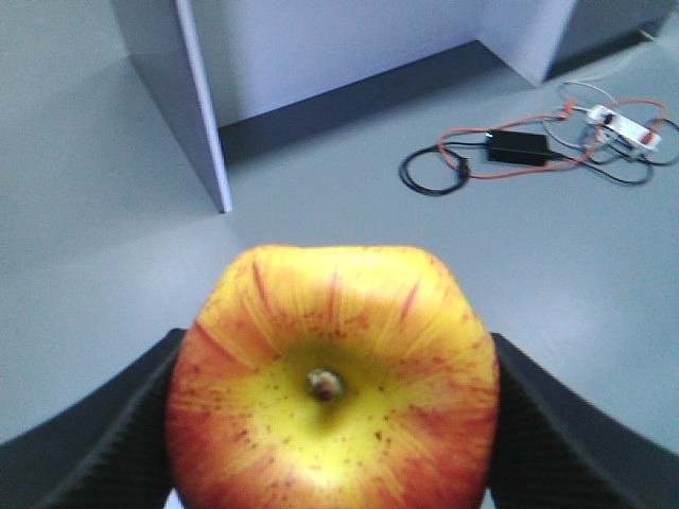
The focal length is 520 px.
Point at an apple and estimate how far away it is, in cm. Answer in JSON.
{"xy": [333, 384], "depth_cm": 9.7}
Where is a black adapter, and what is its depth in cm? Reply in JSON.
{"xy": [515, 147], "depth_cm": 155.7}
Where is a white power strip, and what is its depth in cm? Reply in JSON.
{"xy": [640, 137], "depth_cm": 164.0}
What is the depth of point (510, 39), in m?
1.84
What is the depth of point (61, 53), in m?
1.77
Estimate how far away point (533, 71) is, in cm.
181.3
